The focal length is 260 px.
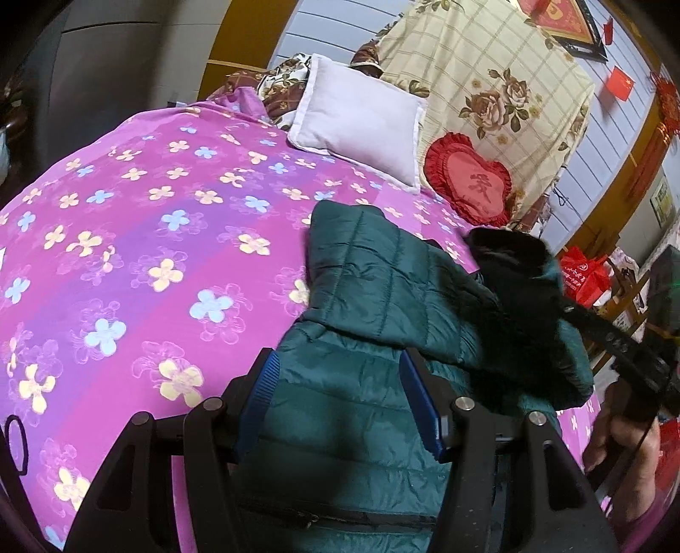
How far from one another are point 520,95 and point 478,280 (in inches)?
35.30

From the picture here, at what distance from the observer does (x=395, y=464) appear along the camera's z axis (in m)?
0.162

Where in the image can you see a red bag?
(582, 272)

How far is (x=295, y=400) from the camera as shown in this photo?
0.567 feet

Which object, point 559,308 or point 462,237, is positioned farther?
point 462,237

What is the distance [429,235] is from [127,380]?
1.835 ft

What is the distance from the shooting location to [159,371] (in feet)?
0.536

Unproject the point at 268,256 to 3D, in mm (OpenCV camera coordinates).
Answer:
(-84, -34, 298)

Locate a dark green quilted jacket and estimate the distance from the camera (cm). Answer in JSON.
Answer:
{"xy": [374, 289], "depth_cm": 24.6}

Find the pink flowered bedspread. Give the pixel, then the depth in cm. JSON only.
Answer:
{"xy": [127, 255], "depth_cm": 21.1}

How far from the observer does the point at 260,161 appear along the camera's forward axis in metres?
0.458

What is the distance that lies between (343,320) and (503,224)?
3.553 feet

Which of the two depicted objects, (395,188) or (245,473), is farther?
(395,188)

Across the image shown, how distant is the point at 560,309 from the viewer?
0.162 metres

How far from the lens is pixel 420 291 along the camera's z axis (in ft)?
0.903

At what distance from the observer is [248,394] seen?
0.080 m

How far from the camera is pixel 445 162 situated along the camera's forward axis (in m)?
0.875

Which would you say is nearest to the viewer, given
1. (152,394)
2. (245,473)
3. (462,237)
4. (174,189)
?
(245,473)

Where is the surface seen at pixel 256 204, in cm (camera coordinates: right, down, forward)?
(-12.2, -11.8, 35.8)

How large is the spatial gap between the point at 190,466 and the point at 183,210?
328 millimetres
